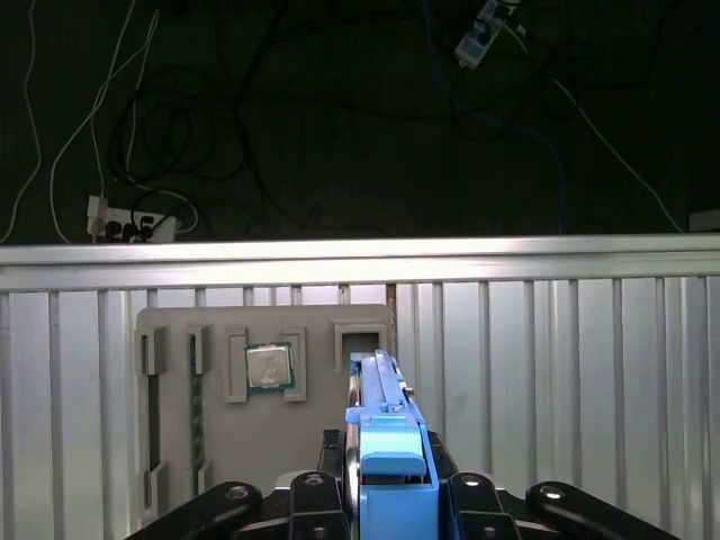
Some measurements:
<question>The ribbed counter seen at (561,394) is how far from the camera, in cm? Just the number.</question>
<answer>38.2</answer>
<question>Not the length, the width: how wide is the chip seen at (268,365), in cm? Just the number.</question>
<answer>3.3</answer>
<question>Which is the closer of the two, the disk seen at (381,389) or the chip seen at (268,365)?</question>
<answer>disk</answer>
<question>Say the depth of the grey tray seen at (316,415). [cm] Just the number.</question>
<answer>36.2</answer>
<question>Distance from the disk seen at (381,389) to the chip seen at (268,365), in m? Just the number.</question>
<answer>0.200</answer>
